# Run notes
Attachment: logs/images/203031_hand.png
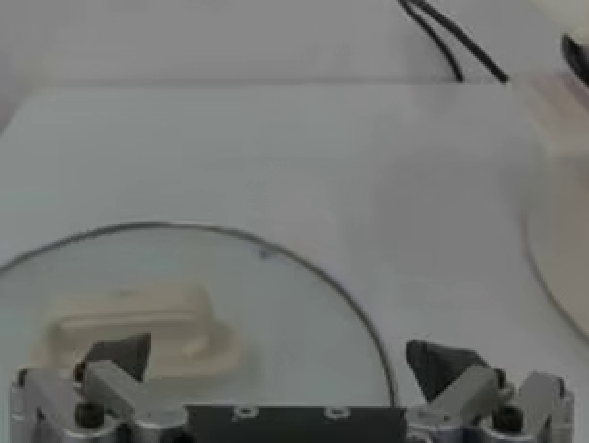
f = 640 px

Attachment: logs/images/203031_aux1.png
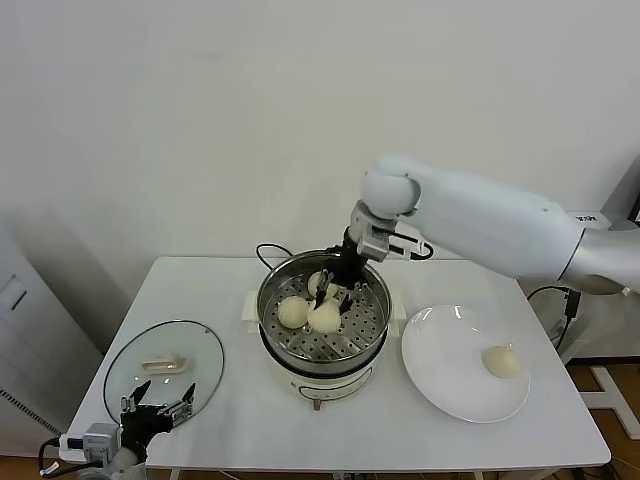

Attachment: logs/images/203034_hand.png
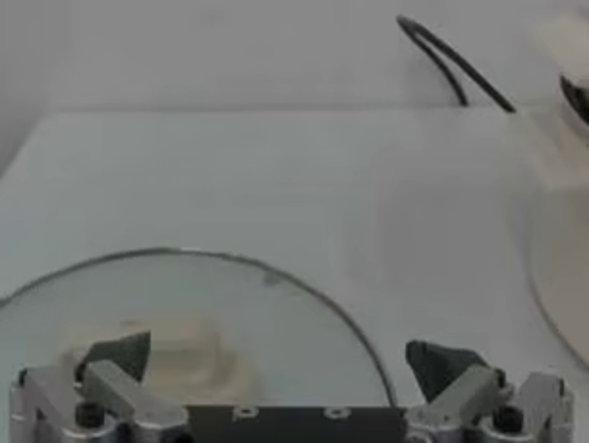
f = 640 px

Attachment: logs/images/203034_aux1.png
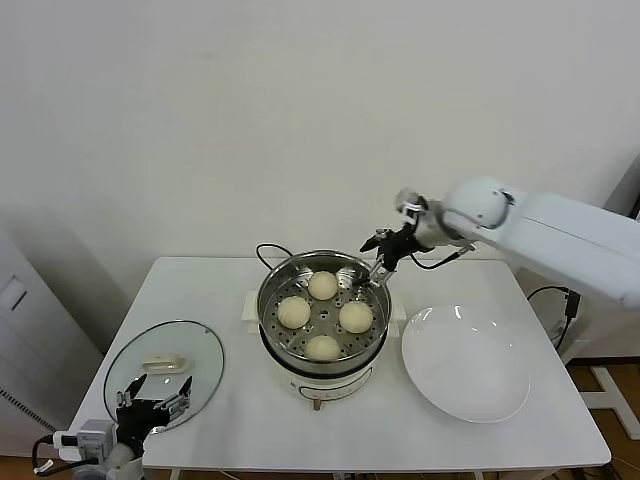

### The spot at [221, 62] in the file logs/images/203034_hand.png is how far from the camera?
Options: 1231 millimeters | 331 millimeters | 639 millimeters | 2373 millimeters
639 millimeters

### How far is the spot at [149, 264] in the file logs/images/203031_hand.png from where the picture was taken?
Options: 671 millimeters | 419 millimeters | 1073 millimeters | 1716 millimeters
419 millimeters

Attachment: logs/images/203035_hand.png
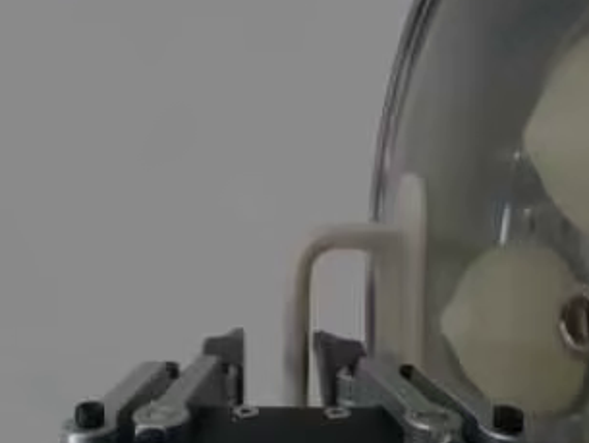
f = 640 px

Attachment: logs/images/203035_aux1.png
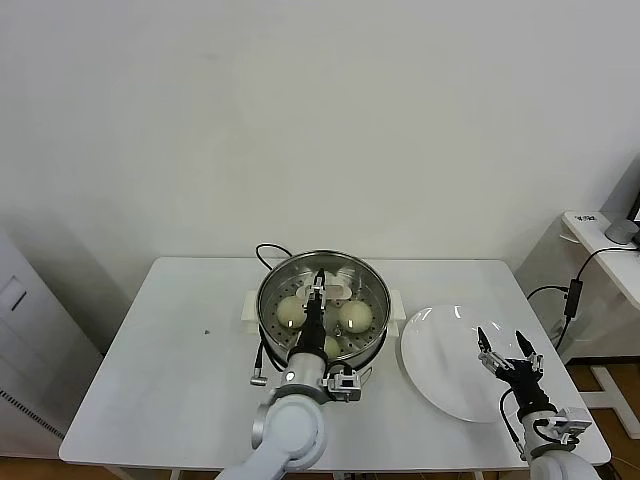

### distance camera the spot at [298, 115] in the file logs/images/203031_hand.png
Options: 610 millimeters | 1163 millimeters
610 millimeters

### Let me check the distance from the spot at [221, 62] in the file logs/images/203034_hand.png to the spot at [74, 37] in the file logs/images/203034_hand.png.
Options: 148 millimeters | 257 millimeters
148 millimeters

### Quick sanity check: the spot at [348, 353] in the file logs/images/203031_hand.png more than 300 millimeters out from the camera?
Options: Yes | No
Yes

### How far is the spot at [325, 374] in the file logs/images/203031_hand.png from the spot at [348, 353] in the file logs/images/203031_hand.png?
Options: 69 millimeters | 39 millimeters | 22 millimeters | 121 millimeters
22 millimeters

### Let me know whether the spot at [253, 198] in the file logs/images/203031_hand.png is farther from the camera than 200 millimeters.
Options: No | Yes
Yes

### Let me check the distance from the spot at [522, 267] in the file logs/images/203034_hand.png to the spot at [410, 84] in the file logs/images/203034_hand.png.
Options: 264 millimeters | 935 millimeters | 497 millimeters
264 millimeters

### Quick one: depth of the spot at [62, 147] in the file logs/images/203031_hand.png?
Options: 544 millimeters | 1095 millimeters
544 millimeters

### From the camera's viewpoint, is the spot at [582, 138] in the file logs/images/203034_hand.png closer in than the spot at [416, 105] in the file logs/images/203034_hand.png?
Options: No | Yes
Yes

